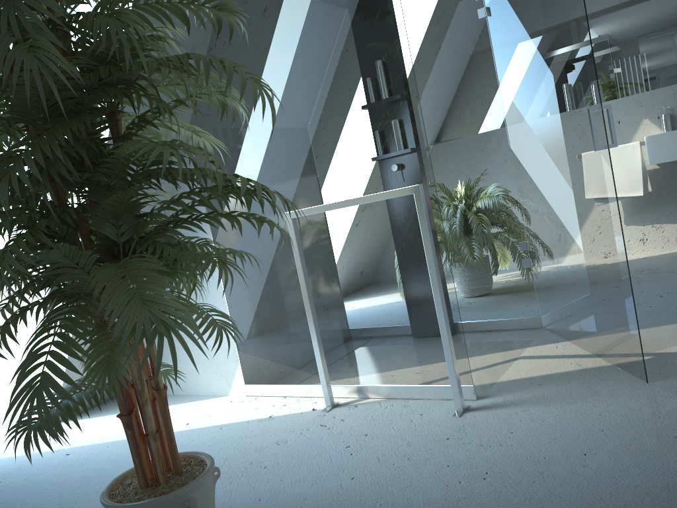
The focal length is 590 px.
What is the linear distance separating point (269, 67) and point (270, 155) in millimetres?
375

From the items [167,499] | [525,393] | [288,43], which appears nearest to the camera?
[167,499]

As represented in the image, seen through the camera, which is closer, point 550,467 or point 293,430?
point 550,467

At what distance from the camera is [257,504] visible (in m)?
1.79

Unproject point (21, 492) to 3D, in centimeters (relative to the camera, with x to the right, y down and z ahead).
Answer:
(-124, 93, 229)

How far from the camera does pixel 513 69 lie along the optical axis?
2763 mm

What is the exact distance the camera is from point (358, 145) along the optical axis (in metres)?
2.36

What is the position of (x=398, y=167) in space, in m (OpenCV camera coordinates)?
(0.24, -0.34, 2.28)

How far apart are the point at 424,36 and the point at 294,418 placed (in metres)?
2.10

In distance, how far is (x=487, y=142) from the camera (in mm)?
3088

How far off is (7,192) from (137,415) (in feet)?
2.19

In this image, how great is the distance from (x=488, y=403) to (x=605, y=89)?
345 centimetres

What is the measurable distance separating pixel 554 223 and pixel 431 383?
94 centimetres

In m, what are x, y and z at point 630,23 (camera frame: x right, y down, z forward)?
(2.23, -1.76, 4.49)

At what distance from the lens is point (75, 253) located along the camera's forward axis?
1.26m

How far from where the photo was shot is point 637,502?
141cm

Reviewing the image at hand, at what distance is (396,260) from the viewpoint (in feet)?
7.75

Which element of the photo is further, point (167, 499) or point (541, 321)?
point (541, 321)

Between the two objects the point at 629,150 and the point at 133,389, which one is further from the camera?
the point at 629,150

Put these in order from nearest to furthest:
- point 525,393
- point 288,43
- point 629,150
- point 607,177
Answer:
1. point 607,177
2. point 525,393
3. point 288,43
4. point 629,150

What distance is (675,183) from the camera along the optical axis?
4413mm

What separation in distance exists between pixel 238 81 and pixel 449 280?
51.2 inches

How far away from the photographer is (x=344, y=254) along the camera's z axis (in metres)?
2.49
